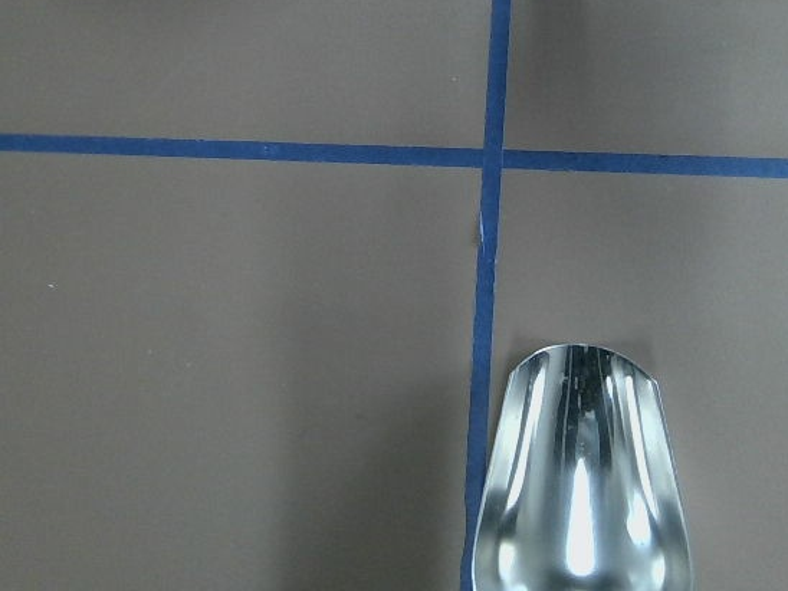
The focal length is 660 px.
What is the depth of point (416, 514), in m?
0.35
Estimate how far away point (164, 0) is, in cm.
37.1
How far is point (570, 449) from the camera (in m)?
0.32
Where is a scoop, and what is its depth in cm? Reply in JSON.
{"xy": [583, 476], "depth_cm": 31.4}
